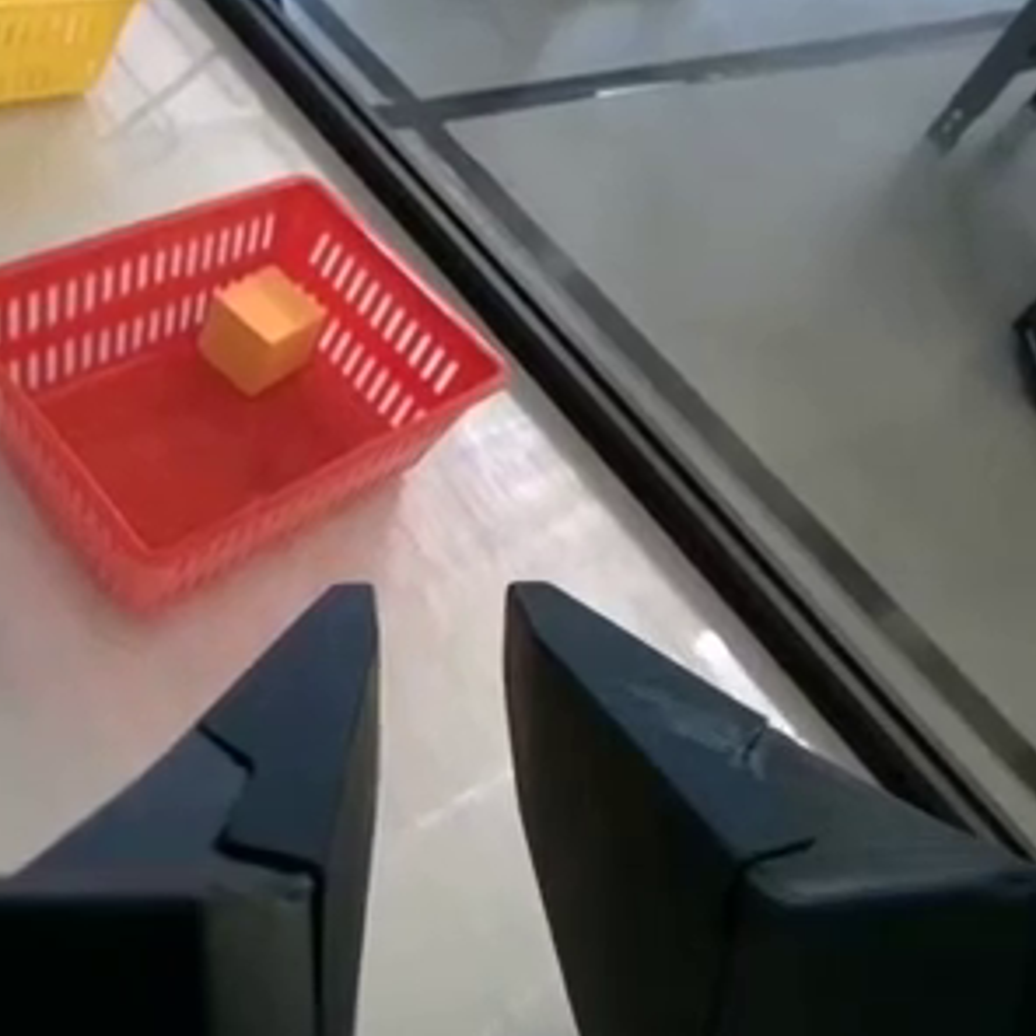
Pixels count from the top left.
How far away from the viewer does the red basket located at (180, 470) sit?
15.1 inches
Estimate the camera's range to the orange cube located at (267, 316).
15.6 inches
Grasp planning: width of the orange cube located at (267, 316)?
1.6 inches
